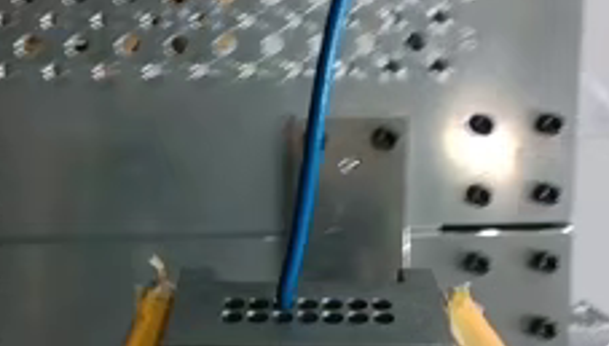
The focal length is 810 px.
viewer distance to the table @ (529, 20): 0.35 m
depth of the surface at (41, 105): 0.33 m
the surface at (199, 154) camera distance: 0.34 m
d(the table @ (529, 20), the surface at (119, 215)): 0.19 m
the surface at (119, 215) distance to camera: 0.34 m
